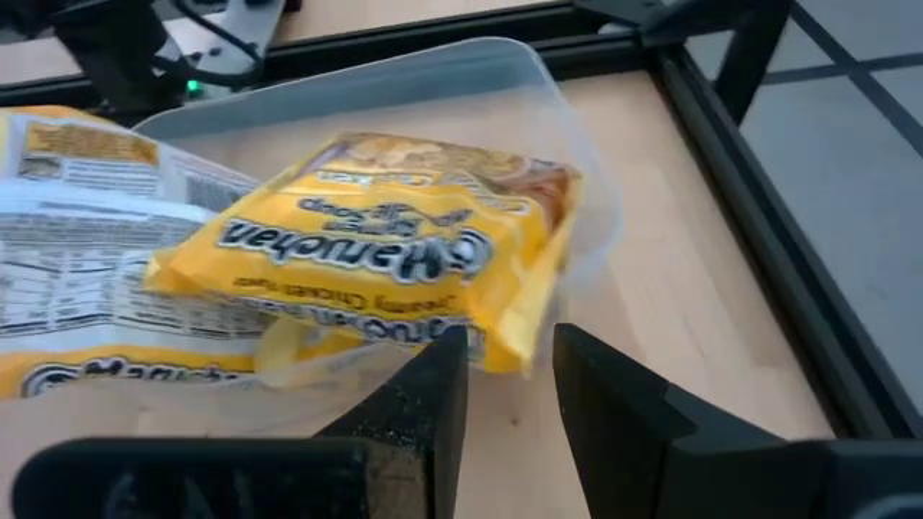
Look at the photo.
- To set a cup at the far right of the pair in the image, next to which object should it go, the yellow Maruchan packet near (395, 242) or the black frame rail near (581, 51)?
- the black frame rail
- If you extend the line from the yellow Maruchan packet near (395, 242) through the black frame rail near (581, 51) beyond the black frame rail near (581, 51), does it keep heading right or left horizontally?
- right
- Scanning the photo from top to bottom, which of the yellow Maruchan packet near (395, 242) or the black frame rail near (581, 51) would you reach first?
- the black frame rail
- Towing the yellow Maruchan packet near (395, 242) and the black frame rail near (581, 51) away from the lens together, is the black frame rail near (581, 51) the trailing one?
- no
